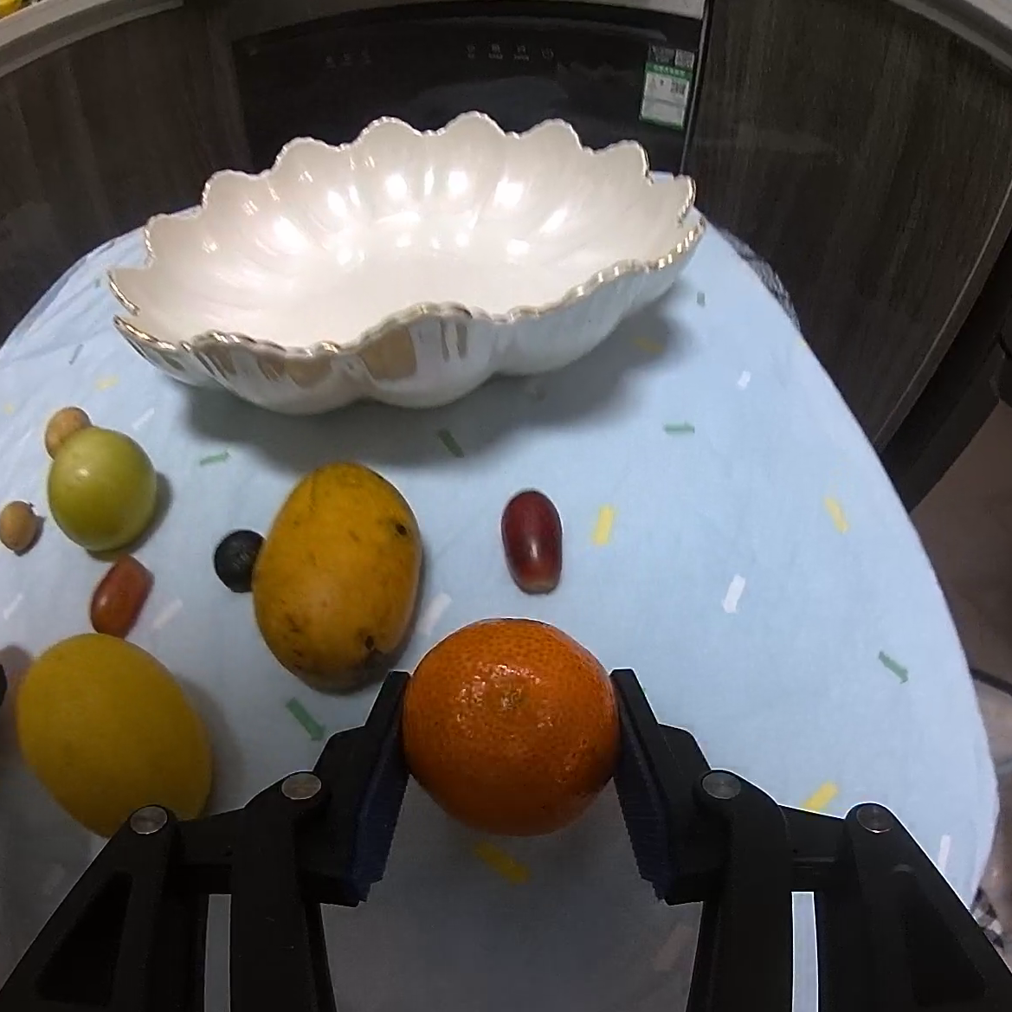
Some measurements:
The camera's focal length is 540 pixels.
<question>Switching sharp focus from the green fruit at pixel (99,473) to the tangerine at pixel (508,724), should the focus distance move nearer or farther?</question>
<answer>nearer</answer>
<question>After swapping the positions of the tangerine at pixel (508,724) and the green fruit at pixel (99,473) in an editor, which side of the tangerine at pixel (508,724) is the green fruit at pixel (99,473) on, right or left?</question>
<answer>right</answer>
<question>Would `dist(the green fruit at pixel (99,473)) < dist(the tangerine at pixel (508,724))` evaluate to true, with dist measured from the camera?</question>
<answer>no</answer>
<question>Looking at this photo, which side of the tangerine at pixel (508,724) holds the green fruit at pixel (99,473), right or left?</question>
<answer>left</answer>
